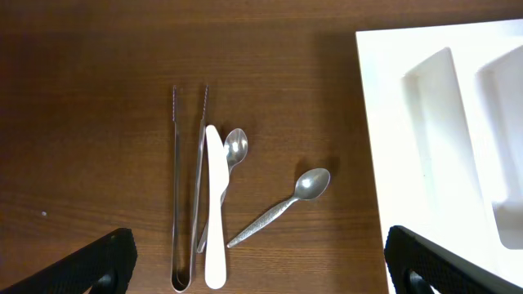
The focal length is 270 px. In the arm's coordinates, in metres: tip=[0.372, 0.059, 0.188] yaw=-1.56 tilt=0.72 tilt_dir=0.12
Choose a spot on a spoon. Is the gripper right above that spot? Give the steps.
Spoon: at (313, 180)
Spot straight below the gripper: (278, 225)
Error right in the picture ≈ 0.038 m
Error up in the picture ≈ 0.047 m
Picture right, in the arm's axes = (cos(yaw), sin(yaw)) = (cos(-1.56), sin(-1.56)) = (0.011, -1.000)
Picture up, in the arm's axes = (-sin(yaw), cos(yaw)) = (1.000, 0.011)
Move = error right · picture right + error up · picture up = 0.038 · (0.011, -1.000) + 0.047 · (1.000, 0.011) = (0.047, -0.037) m
Goal = tip + move = (0.372, 0.059) + (0.047, -0.037) = (0.419, 0.022) m
Distance to move = √(0.047² + (-0.037)²) = 0.060 m
Lined up (within 0.02 m)? 0.060 ≥ 0.02, so no
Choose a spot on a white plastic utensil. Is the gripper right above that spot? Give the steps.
White plastic utensil: at (218, 167)
Spot straight below the gripper: (278, 225)
Error right in the picture ≈ -0.066 m
Error up in the picture ≈ 0.063 m
Picture right, in the arm's axes = (cos(yaw), sin(yaw)) = (cos(-1.56), sin(-1.56)) = (0.011, -1.000)
Picture up, in the arm's axes = (-sin(yaw), cos(yaw)) = (1.000, 0.011)
Move = error right · picture right + error up · picture up = -0.066 · (0.011, -1.000) + 0.063 · (1.000, 0.011) = (0.062, 0.067) m
Goal = tip + move = (0.372, 0.059) + (0.062, 0.067) = (0.434, 0.126) m
Distance to move = √(0.062² + 0.067²) = 0.091 m
Lined up (within 0.02 m)? 0.091 ≥ 0.02, so no
